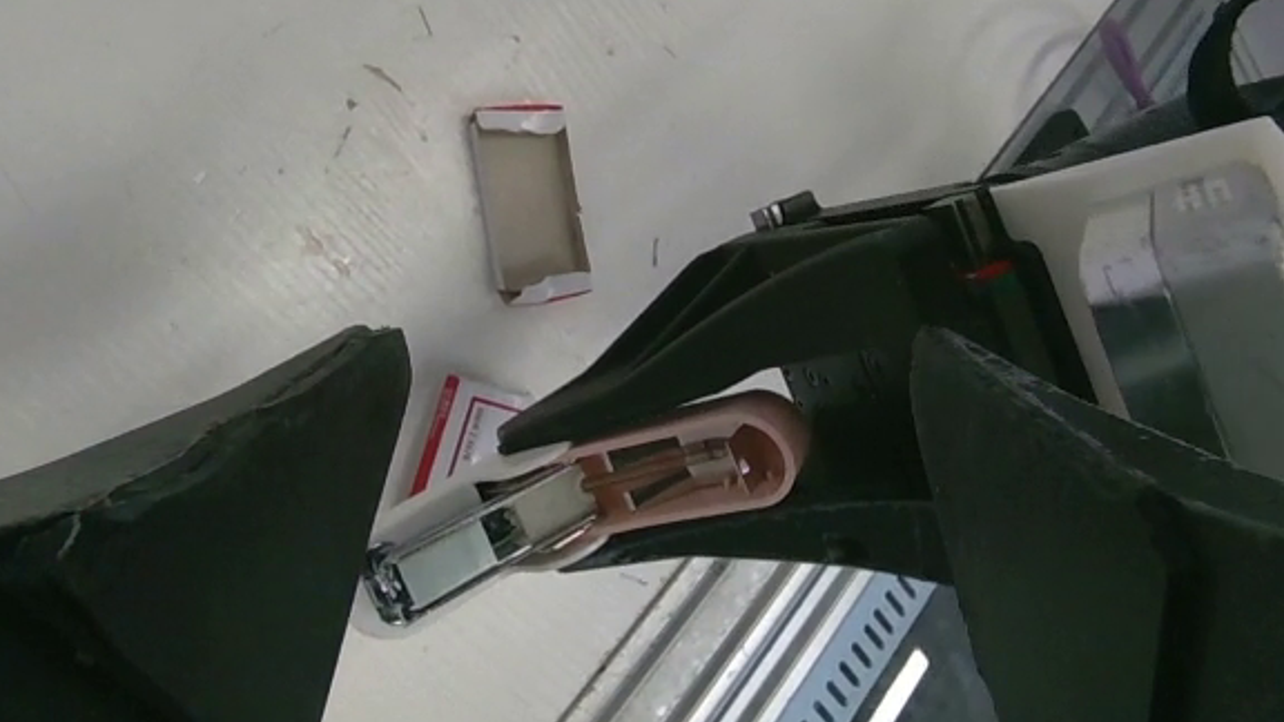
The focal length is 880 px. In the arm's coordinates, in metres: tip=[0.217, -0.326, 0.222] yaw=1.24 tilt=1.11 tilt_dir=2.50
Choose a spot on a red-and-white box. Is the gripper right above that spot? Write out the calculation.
Red-and-white box: pixel (475, 408)
Spot straight below the gripper: (377, 348)
Offset right in the picture ~ 0.033 m
Offset up in the picture ~ -0.022 m
Picture right, in the arm's axes = (cos(yaw), sin(yaw)) = (cos(1.24), sin(1.24)) = (0.325, 0.946)
Picture up, in the arm's axes = (-sin(yaw), cos(yaw)) = (-0.946, 0.325)
Move = offset right * picture right + offset up * picture up = 0.033 * (0.325, 0.946) + (-0.022) * (-0.946, 0.325) = (0.032, 0.024) m
Target = tip + move = (0.217, -0.326) + (0.032, 0.024) = (0.249, -0.302) m
Distance to move = sqrt(0.032**2 + 0.024**2) = 0.040 m
Lined up (within 0.02 m)? 0.040 >= 0.02, so no
